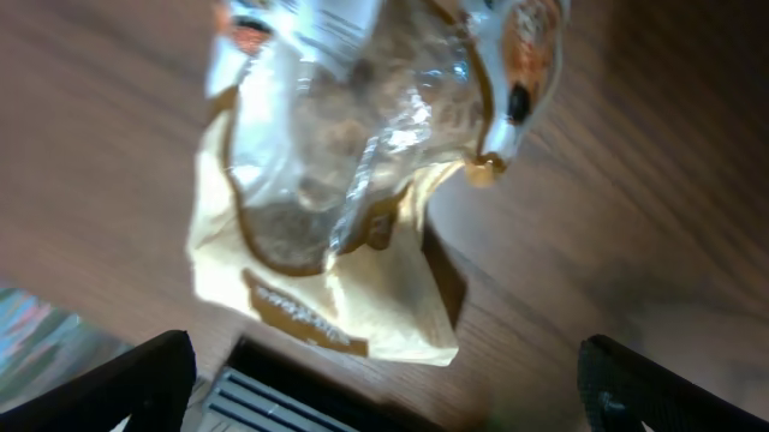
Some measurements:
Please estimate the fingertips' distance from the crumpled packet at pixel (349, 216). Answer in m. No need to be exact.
It measures 0.06 meters.
